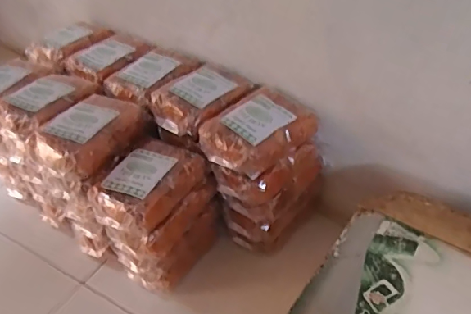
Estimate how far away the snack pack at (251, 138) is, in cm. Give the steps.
Edges: (212, 163), (300, 102)
Actual size: about 18.7 cm
Apparent size = sqrt((300 - 212)^2 + (163 - 102)^2) = 107 px
Focal length: about 460 px
Distance = focal length * actual size / apparent size = 460 * 18.7 / 107 = 80.4 cm
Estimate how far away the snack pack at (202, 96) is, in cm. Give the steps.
Edges: (159, 127), (228, 70)
Actual size: about 16.9 cm
Apparent size = sqrt((228 - 159)^2 + (127 - 70)^2) = 89 px
Distance = focal length * actual size / apparent size = 460 * 16.9 / 89 = 87.3 cm
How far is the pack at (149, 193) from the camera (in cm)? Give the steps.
Edges: (104, 226), (183, 148)
Actual size: about 19.1 cm
Apparent size = sqrt((183 - 104)^2 + (226 - 148)^2) = 111 px
Distance = focal length * actual size / apparent size = 460 * 19.1 / 111 = 79.2 cm
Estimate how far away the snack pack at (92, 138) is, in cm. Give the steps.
Edges: (51, 173), (135, 104)
Actual size: about 19.9 cm
Apparent size = sqrt((135 - 51)^2 + (173 - 104)^2) = 109 px
Distance = focal length * actual size / apparent size = 460 * 19.9 / 109 = 84.0 cm
